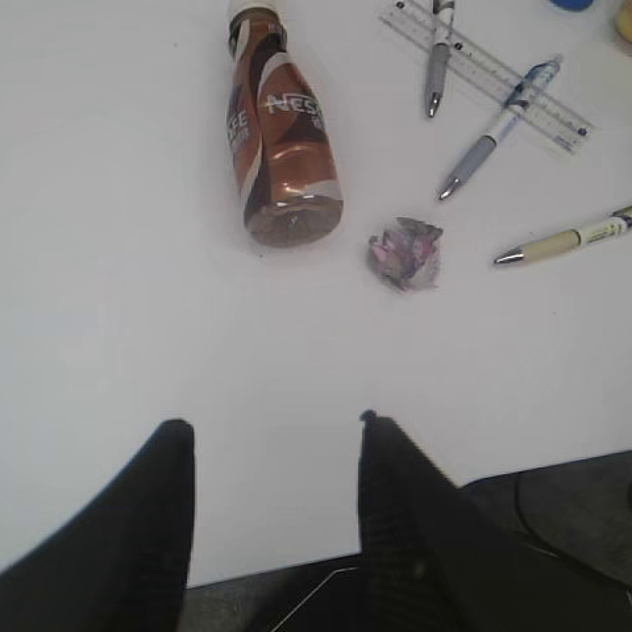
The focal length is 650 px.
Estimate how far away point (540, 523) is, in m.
0.98
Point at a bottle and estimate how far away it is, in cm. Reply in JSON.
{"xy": [285, 167], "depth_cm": 34.5}
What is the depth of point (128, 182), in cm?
39.9
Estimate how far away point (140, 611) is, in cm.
7.7
